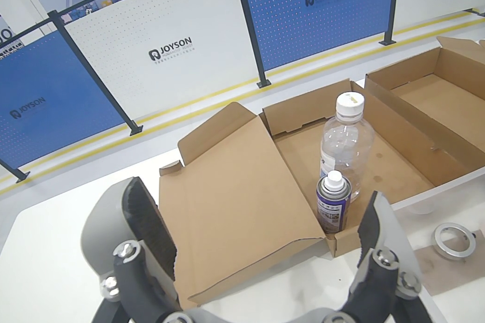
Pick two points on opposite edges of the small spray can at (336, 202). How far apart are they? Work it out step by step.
Actual size ≈ 4.2 cm
Edge pixels: (316, 199), (349, 205)
Size in pixels = √((349 - 316)² + (205 - 199)²) = 34 px
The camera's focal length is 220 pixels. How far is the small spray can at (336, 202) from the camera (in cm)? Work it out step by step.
Depth = focal length × actual size / size in pixels = 220 × 4.2 / 34 = 27.2 cm
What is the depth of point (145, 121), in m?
2.414
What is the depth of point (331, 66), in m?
2.309
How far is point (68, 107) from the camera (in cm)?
209.1
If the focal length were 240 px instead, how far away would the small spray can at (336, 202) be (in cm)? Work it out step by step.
Depth = focal length × actual size / size in pixels = 240 × 4.2 / 34 = 29.6 cm
